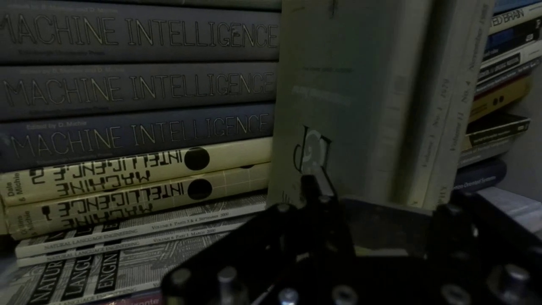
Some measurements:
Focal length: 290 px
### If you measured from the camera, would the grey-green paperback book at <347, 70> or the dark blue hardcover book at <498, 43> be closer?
grey-green paperback book

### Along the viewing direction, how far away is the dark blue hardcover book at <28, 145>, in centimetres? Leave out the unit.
22.4

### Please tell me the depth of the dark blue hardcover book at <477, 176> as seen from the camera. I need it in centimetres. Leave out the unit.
44.5

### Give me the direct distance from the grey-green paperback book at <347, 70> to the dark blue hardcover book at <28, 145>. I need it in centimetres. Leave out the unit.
24.3

